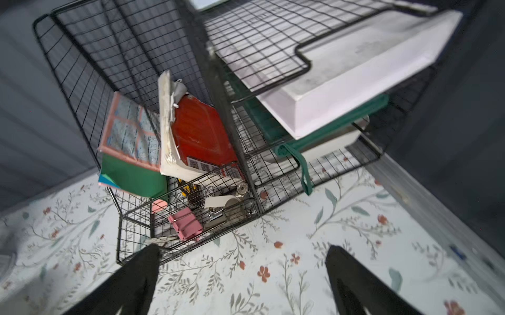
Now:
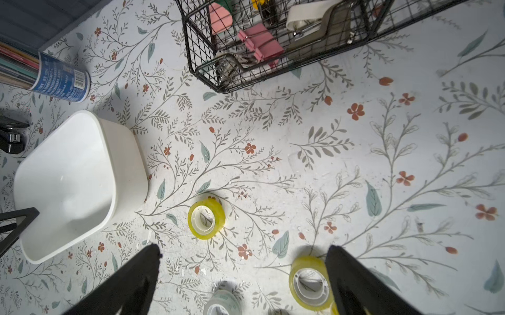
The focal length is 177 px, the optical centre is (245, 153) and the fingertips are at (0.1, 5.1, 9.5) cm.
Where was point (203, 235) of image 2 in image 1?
out of view
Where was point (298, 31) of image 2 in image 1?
[212, 212]
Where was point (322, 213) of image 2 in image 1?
out of view
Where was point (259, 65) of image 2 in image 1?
[183, 242]
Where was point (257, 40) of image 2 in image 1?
[181, 223]
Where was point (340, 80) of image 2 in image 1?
[248, 246]
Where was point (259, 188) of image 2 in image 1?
out of view
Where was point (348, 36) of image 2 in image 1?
[246, 214]
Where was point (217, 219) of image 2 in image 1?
out of view
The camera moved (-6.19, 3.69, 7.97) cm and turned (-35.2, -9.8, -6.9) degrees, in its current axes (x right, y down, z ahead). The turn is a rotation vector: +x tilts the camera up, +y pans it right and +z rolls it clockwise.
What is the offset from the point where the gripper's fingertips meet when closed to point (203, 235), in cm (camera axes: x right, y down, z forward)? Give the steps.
Same point in image 1: out of view, so can't triangulate
Depth: about 23.5 cm
Right of the camera: about -5.5 cm
Down from the camera: about 10.1 cm
From the fingertips = (right, down, depth) - fingertips = (-5.5, 10.1, 23.5) - (0.1, 5.1, 9.5) = (-5.6, 5.0, 14.0) cm
Between the fingers? no
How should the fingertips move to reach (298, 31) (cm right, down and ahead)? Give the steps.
Same point in image 1: (212, 212)
Lens distortion: small, but non-square pixels can throw off triangulation
Depth: about 19.8 cm
Right of the camera: about 6.0 cm
Down from the camera: about -12.9 cm
From the fingertips = (right, down, depth) - fingertips = (6.0, -12.9, 19.8) - (0.1, 5.1, 9.5) = (5.9, -18.0, 10.3) cm
Between the fingers? no
